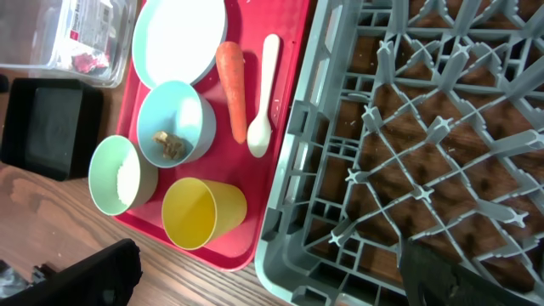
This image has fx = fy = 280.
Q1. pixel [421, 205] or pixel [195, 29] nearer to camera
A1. Pixel [421, 205].

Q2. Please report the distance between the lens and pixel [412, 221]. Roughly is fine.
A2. 0.27 m.

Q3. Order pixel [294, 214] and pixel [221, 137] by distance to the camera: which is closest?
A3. Pixel [294, 214].

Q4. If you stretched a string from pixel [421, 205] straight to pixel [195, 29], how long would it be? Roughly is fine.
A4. 0.38 m.

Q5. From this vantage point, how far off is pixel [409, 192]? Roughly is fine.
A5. 0.27 m.

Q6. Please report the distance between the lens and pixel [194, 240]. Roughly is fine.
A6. 0.30 m.

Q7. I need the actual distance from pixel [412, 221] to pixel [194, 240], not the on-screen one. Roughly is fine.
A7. 0.23 m.

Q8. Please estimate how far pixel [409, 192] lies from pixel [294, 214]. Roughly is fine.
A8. 0.12 m.

